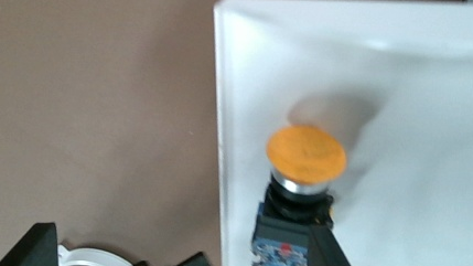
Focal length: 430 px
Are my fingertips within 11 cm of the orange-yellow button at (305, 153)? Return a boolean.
True
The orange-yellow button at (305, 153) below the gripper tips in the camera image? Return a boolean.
False
